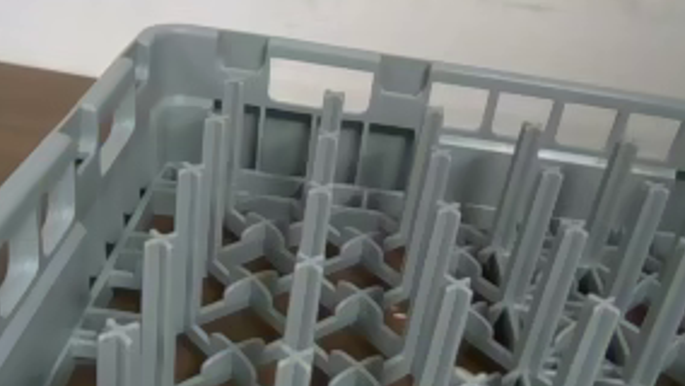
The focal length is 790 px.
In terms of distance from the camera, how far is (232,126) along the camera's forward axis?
1.468 ft

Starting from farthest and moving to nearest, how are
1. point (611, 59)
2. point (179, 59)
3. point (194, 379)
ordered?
point (611, 59)
point (179, 59)
point (194, 379)

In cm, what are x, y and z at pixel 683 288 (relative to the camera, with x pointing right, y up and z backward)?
(15.1, -4.2, -34.6)

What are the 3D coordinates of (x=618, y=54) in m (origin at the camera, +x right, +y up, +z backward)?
(0.207, 0.104, -0.588)

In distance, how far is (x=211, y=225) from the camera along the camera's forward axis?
0.39 metres

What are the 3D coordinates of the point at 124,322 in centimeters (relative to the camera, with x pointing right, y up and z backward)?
(-9.6, -5.7, -34.4)

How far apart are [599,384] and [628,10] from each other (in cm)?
32.0

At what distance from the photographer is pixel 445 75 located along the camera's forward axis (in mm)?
463

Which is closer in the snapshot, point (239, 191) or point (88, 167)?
point (88, 167)

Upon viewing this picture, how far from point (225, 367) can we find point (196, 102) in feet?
0.65

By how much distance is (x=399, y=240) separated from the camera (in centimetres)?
44.9

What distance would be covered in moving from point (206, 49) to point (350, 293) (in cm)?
17.5

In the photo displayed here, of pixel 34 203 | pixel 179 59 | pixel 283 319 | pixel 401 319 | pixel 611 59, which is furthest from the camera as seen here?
pixel 611 59

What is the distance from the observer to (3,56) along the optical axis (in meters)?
0.63

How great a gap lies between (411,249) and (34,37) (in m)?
0.39

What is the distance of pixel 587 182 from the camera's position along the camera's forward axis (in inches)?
19.27

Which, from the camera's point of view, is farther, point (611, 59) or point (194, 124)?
point (611, 59)

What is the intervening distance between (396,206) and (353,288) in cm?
12.0

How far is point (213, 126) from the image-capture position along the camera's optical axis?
0.36 meters

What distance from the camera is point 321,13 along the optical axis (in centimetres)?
59.5

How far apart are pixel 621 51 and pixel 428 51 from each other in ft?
0.47

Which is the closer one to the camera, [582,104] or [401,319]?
[401,319]

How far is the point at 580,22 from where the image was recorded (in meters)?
0.58
